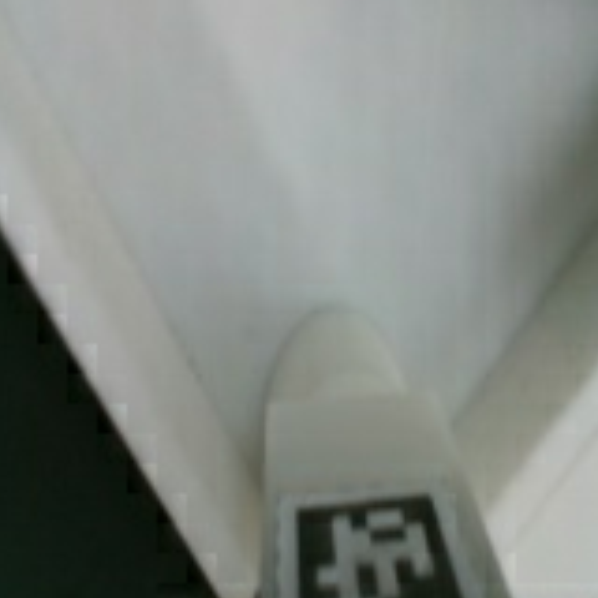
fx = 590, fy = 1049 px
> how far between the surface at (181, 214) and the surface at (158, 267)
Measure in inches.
0.3 in
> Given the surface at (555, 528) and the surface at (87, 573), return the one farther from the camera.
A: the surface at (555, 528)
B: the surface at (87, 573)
B
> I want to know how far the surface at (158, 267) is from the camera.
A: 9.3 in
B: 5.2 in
B
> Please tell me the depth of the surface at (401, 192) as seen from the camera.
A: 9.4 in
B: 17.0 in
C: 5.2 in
C
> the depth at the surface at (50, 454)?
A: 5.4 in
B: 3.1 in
A
